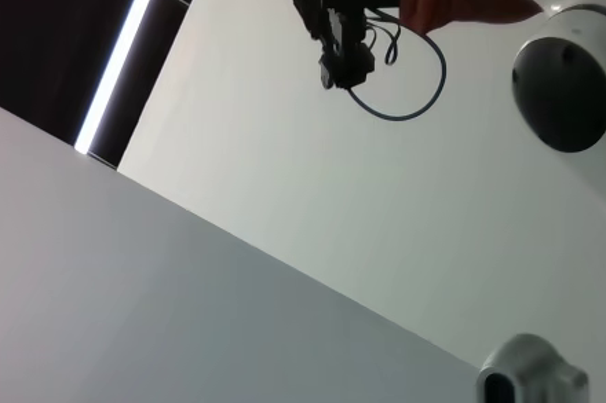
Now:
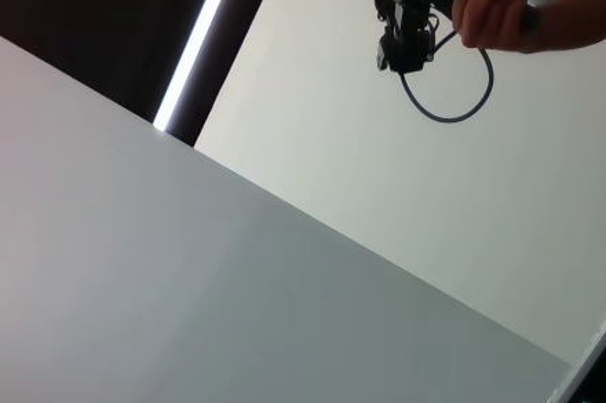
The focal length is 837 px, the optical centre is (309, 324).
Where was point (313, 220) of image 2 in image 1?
[239, 243]
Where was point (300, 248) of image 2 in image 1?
[227, 270]
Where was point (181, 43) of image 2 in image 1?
[104, 57]
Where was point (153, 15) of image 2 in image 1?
[75, 29]
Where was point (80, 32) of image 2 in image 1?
[0, 46]
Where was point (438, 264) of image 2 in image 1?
[367, 276]
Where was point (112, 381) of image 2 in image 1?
out of view
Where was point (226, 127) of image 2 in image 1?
[152, 142]
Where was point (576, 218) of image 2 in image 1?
[497, 229]
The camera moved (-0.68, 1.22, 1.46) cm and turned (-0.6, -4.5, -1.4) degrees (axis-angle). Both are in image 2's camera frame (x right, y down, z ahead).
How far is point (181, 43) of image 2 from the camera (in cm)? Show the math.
Match in image 1: (104, 57)
Lens distortion: small
With the camera's turn undone = (104, 57) rotated by (0.6, 4.5, 1.4) degrees = (178, 47)
Shift in y = 47 - 43 = 4 px, too small to triangulate
Depth ~ 300.4 cm
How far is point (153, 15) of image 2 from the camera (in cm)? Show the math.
Match in image 1: (75, 29)
Lens distortion: small
With the camera's turn undone = (75, 29) rotated by (0.6, 4.5, 1.4) degrees = (151, 20)
Shift in y = 20 - 15 = 5 px, too small to triangulate
Depth ~ 294.3 cm
